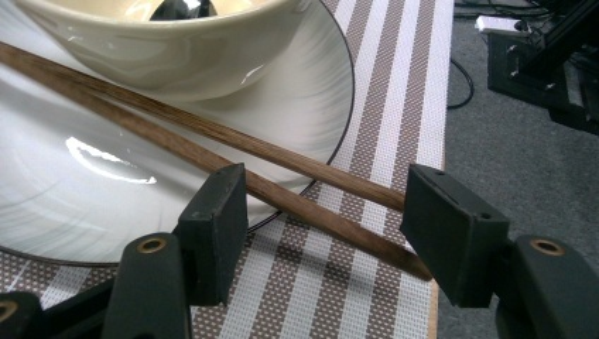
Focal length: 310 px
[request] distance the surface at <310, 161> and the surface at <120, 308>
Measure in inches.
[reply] 2.7in
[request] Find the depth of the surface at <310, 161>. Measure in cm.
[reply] 10.4cm
